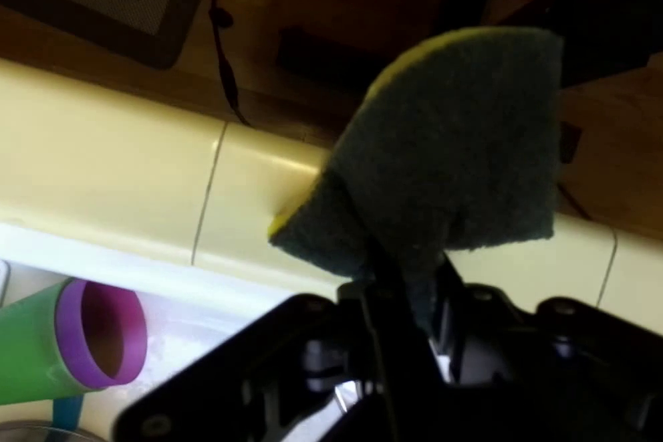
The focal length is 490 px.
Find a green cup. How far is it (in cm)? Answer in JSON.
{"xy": [9, 350], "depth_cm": 29.7}
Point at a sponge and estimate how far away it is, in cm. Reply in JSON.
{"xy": [458, 136], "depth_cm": 12.4}
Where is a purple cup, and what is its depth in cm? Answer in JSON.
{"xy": [131, 329], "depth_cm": 35.3}
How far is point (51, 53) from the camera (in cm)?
104.1
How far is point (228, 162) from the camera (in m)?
0.173
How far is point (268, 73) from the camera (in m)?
1.060
